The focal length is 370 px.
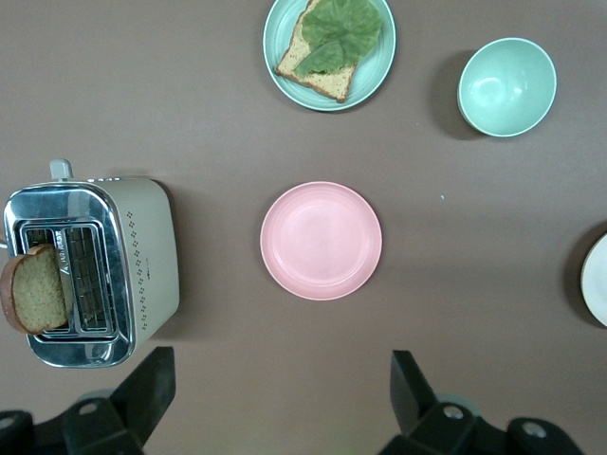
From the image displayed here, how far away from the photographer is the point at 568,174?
0.585m

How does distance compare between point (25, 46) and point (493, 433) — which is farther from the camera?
point (25, 46)

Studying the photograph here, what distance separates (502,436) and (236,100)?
584 mm

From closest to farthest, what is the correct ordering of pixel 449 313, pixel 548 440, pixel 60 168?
pixel 548 440 < pixel 60 168 < pixel 449 313

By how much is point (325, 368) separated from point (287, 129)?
42.3 cm

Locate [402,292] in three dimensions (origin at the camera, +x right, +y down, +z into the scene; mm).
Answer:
(165, 105, 632)

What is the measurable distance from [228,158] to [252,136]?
0.056m

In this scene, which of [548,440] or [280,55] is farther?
[280,55]

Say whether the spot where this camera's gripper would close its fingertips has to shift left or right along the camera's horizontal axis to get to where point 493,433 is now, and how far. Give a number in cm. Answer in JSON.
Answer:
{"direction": "right", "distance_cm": 6.4}

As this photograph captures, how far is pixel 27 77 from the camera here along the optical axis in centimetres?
60.2

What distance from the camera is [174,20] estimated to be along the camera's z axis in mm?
576

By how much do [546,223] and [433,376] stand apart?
325 millimetres

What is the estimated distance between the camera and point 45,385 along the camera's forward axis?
698mm

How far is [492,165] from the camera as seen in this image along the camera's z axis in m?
0.589

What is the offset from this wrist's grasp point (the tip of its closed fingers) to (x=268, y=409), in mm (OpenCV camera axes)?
(-60, 270, 517)

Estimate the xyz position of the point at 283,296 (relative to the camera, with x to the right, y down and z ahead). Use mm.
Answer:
(-41, 113, 645)

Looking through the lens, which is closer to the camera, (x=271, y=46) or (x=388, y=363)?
(x=271, y=46)

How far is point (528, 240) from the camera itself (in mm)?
605

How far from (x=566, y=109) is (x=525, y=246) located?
0.734 ft

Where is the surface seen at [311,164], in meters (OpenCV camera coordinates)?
(0.008, -0.110, 0.604)

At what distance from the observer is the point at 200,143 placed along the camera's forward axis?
1.990 feet

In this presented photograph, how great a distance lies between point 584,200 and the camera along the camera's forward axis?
59.0 cm

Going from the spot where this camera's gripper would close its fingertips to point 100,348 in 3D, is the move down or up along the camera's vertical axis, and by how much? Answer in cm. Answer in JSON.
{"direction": "down", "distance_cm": 9.5}

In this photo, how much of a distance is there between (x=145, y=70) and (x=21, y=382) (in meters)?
0.630

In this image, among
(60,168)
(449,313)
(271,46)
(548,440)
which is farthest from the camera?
(449,313)

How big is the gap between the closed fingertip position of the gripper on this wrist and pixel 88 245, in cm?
41.2

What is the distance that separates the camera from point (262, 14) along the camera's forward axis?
1.865 ft
